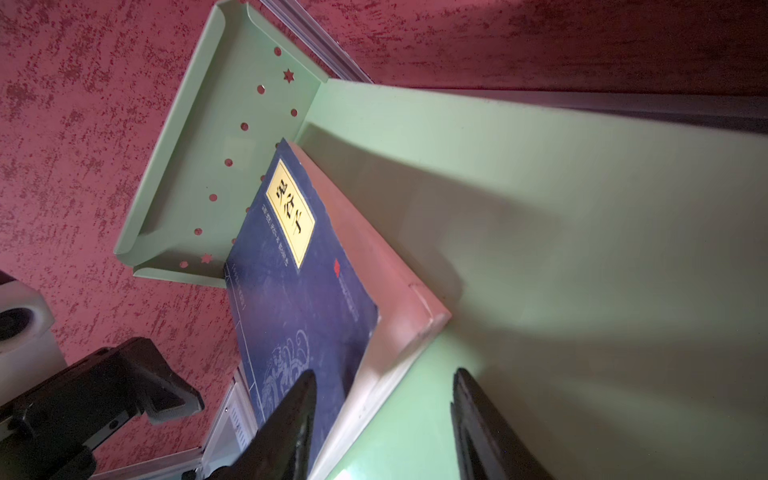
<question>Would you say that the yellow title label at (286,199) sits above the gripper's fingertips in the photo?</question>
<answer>Yes.</answer>
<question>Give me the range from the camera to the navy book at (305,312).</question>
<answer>14cm.</answer>
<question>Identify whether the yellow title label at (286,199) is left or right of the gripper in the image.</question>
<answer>Left.</answer>
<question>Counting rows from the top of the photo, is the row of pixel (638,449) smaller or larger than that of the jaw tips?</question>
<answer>Larger.</answer>
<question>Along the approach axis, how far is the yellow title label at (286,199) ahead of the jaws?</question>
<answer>12cm.</answer>
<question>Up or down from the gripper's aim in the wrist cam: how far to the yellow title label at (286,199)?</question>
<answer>Up by 2cm.</answer>
